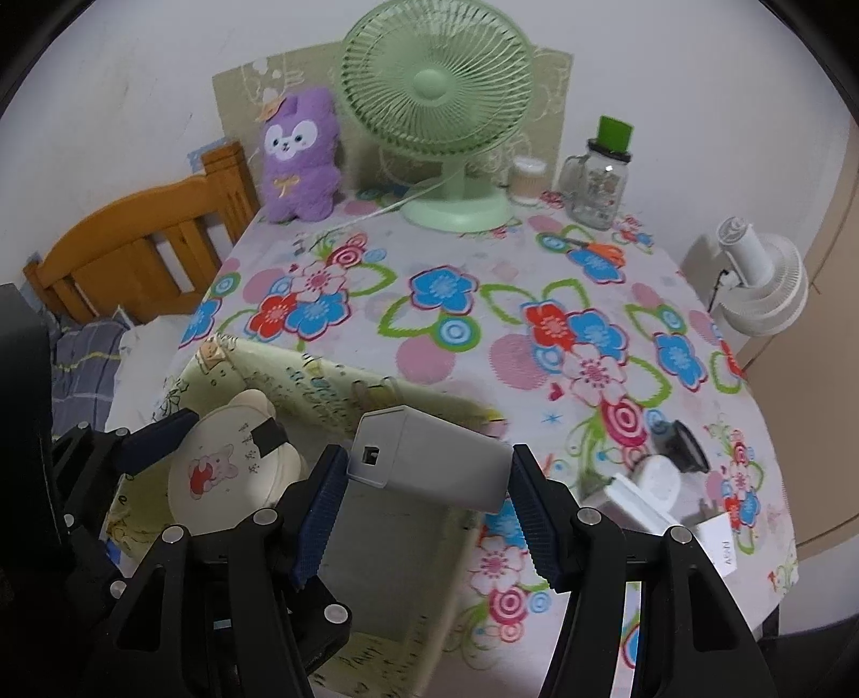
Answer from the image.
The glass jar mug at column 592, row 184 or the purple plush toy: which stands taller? the purple plush toy
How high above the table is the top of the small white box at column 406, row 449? 155 mm
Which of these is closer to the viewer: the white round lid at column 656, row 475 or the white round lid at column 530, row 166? the white round lid at column 656, row 475
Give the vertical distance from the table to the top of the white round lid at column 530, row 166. 75 mm
